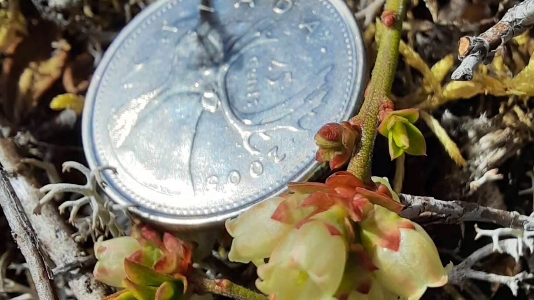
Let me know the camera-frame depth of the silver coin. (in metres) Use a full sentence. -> The distance from the camera to the silver coin is 0.083 meters.
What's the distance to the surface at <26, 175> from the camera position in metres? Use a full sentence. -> In this image, the depth of the surface at <26, 175> is roughly 0.085 meters.
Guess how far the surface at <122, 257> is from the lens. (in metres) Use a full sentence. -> The distance between the lens and the surface at <122, 257> is 0.069 meters.
